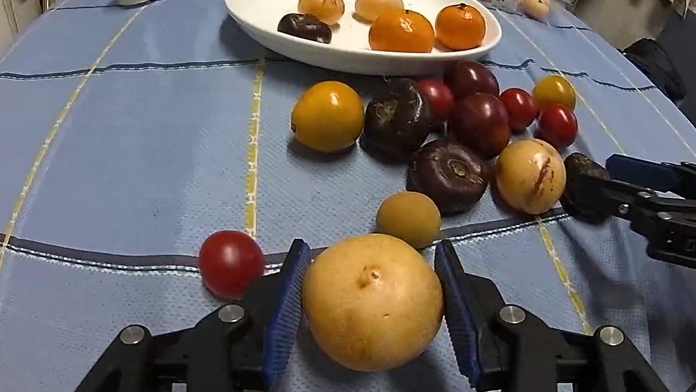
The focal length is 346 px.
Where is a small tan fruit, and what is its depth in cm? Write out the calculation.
Position in the image: (408, 219)
Endpoints: (380, 204), (440, 230)
Size in the image = √((440 - 380)² + (230 - 204)²) = 65 px
True size ≈ 2.9 cm
Distance = focal length · true size / size in the image = 346 · 2.9 / 65 = 15.4 cm
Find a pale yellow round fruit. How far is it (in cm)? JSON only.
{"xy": [371, 306], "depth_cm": 8.8}
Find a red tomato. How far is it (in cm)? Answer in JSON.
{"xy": [230, 262], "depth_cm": 11.8}
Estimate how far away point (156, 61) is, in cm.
23.3
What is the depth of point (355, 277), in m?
0.09
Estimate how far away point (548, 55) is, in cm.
36.7
